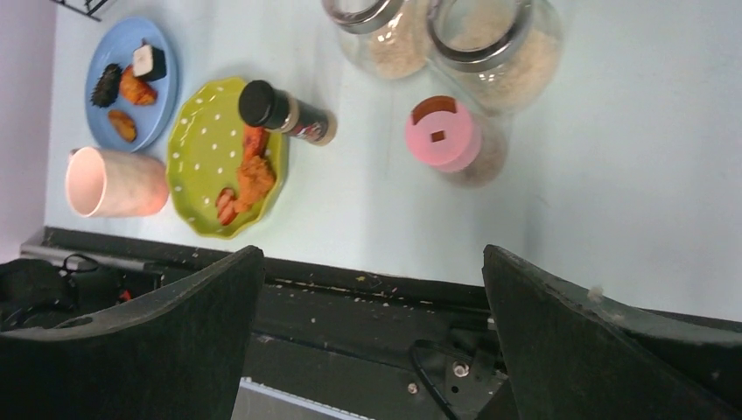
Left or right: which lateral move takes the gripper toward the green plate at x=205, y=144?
Left
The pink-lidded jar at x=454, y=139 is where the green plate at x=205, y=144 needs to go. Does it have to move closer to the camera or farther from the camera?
Closer
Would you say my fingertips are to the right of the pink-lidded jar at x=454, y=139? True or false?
False
